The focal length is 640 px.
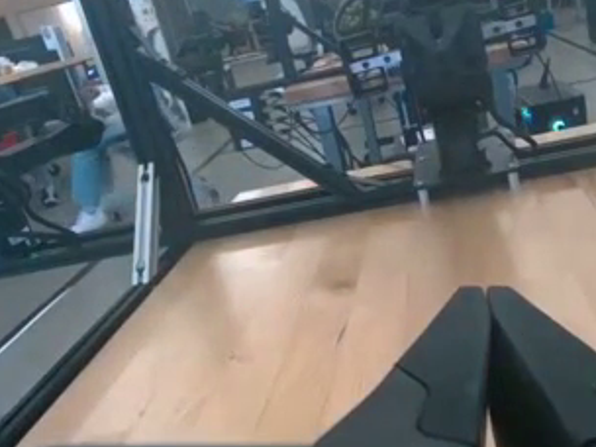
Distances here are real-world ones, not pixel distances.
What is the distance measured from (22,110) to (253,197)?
0.282m

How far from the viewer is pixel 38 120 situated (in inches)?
32.56

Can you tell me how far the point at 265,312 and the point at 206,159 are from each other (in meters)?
0.344

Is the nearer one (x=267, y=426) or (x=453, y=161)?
(x=267, y=426)

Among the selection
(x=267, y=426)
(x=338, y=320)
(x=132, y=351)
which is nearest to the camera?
(x=267, y=426)

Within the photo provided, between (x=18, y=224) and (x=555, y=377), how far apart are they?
782 mm

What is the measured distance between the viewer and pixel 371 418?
0.204 feet

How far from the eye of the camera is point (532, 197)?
66.3 cm

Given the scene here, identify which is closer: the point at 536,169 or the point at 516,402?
the point at 516,402

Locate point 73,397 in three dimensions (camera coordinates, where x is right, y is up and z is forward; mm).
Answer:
(-170, -135, 537)

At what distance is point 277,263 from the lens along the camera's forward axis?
2.264 feet

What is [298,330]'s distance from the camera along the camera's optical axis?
0.531m

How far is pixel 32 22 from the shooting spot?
4.287 metres

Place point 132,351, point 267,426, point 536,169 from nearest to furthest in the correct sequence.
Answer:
point 267,426 → point 132,351 → point 536,169

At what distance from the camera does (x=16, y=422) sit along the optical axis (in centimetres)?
51.6

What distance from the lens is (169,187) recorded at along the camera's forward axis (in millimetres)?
806

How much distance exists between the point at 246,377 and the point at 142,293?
24.7cm

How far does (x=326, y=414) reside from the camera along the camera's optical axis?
0.414m

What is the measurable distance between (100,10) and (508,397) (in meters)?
0.751

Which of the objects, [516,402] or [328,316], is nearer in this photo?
[516,402]

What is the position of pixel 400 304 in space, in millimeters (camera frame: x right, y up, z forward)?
(86, -68, 524)

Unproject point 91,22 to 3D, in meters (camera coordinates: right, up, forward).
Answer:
(-0.220, 0.220, 0.748)

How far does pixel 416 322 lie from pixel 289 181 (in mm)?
424
